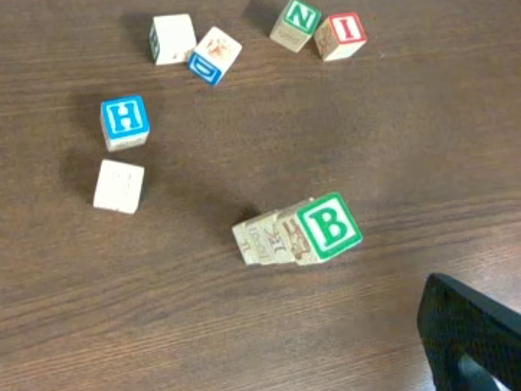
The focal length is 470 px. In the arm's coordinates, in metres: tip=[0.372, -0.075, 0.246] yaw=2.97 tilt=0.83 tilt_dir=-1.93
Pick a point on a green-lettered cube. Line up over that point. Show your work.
Green-lettered cube: at (300, 16)
Spot straight below the gripper: (120, 307)
Offset right in the image ≈ 0.140 m
Offset up in the image ≈ 0.240 m
Image right, in the arm's axes = (cos(yaw), sin(yaw)) = (cos(2.97), sin(2.97)) = (-0.985, 0.171)
Image up, in the arm's axes = (-sin(yaw), cos(yaw)) = (-0.171, -0.985)
Move = offset right × image right + offset up × image up = 0.140 × (-0.985, 0.171) + 0.240 × (-0.171, -0.985) = (-0.179, -0.212) m
Goal = tip + move = (0.372, -0.075) + (-0.179, -0.212) = (0.193, -0.287) m
Length of the move = √((-0.179)² + (-0.212)²) = 0.277 m
Lined up already (within 0.02 m)? 0.277 ≥ 0.02, so no
